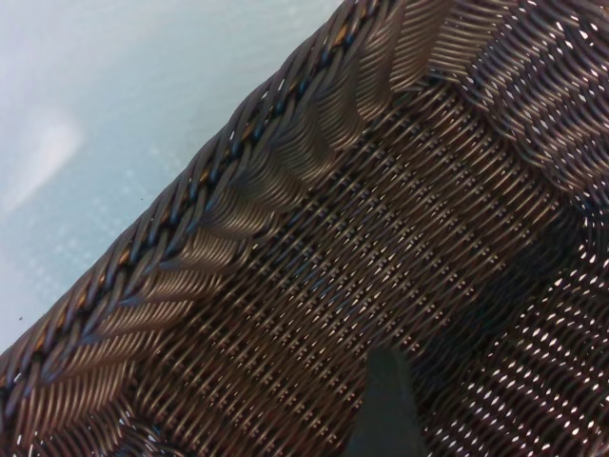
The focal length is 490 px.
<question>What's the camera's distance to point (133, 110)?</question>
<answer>10.1 inches</answer>
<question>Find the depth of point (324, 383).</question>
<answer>10.9 inches</answer>
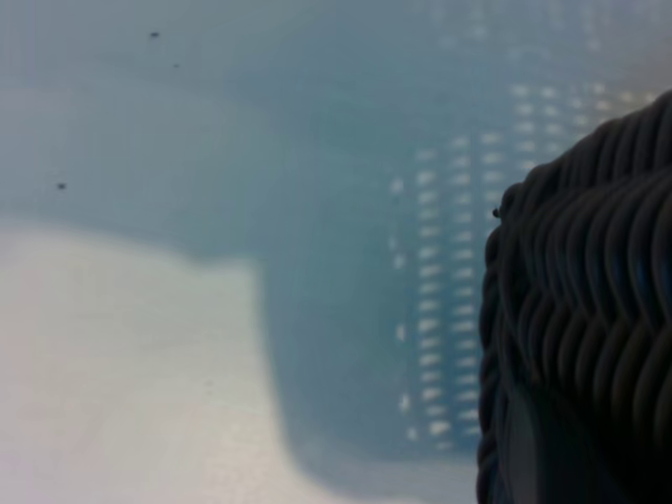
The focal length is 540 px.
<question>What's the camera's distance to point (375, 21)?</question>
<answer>6.7 inches</answer>
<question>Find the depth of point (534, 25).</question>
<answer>7.3 inches</answer>
